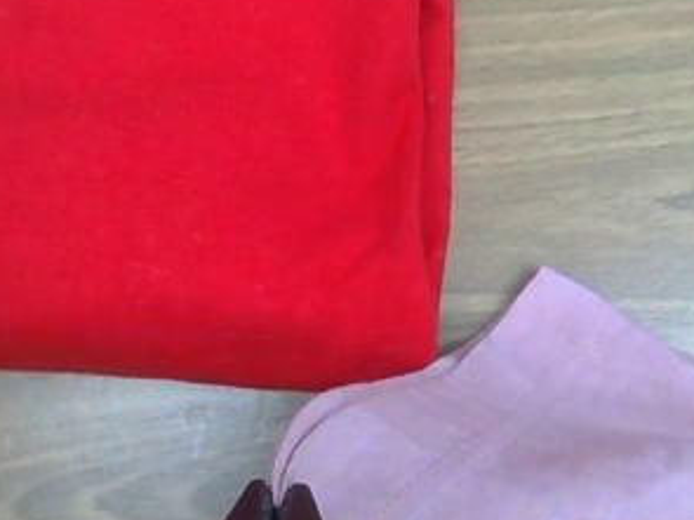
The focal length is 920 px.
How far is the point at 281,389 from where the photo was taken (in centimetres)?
24.4

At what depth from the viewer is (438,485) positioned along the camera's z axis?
24.7 cm

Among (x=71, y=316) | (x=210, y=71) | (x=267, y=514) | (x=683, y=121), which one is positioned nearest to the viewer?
(x=267, y=514)

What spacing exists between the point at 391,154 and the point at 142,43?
0.07 metres

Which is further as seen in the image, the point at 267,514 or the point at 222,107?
the point at 222,107

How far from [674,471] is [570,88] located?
112 millimetres

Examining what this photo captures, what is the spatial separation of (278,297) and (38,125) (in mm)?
77

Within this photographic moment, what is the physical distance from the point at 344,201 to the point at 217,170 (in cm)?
3.4

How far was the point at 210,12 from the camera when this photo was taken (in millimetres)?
254

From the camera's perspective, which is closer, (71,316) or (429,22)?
(71,316)

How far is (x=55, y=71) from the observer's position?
24.8 cm

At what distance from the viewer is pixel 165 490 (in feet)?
0.84

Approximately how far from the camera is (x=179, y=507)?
254mm

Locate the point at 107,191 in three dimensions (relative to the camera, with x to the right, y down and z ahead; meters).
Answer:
(-0.061, -0.017, 0.236)

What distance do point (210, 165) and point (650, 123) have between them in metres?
0.13

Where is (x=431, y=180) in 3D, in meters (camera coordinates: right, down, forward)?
(0.023, -0.021, 0.258)

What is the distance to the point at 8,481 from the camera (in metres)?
0.26

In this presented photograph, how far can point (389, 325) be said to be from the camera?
0.23 meters

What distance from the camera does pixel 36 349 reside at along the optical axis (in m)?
0.24

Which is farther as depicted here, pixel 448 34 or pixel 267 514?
pixel 448 34

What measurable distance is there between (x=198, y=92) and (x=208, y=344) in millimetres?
66

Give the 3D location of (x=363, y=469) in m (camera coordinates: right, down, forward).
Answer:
(0.005, 0.058, 0.250)

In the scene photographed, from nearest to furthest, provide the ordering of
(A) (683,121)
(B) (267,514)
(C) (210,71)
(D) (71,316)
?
(B) (267,514)
(D) (71,316)
(C) (210,71)
(A) (683,121)
